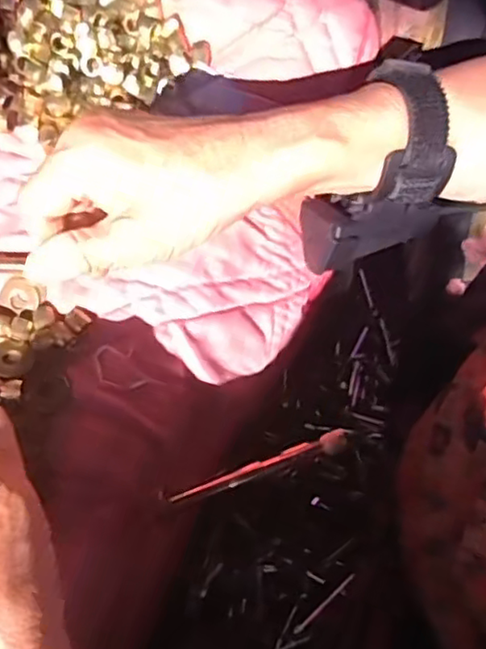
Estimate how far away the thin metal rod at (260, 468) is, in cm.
32.9
